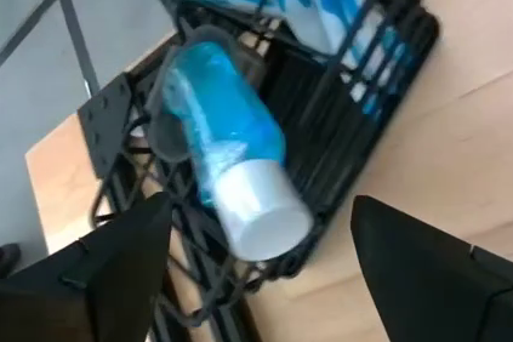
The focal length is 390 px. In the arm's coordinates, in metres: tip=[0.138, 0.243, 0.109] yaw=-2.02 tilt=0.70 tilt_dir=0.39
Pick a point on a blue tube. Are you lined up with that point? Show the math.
Blue tube: at (221, 150)
Going straight down, the gripper lands at: (260, 210)
Gap right in the image ~ -0.016 m
Gap up in the image ~ 0.018 m
Image right, in the arm's axes = (cos(yaw), sin(yaw)) = (cos(-2.02), sin(-2.02)) = (-0.434, -0.901)
Image up, in the arm's axes = (-sin(yaw), cos(yaw)) = (0.901, -0.434)
Move = gap right * image right + gap up * image up = -0.016 * (-0.434, -0.901) + 0.018 * (0.901, -0.434) = (0.023, 0.007) m
Target = tip + move = (0.138, 0.243) + (0.023, 0.007) = (0.161, 0.250) m
Length of the move = sqrt(0.023**2 + 0.007**2) = 0.024 m
Lined up (within 0.02 m)? 0.024 >= 0.02, so no
